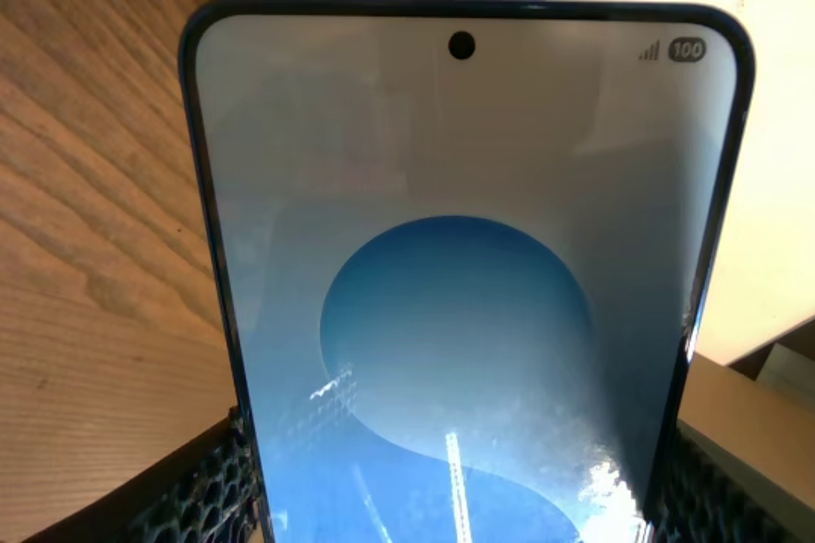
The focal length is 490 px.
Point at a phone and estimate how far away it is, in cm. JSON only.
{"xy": [465, 156], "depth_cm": 6.7}
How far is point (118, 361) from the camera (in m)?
0.220
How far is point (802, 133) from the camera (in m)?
0.370
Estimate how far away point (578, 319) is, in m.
0.076
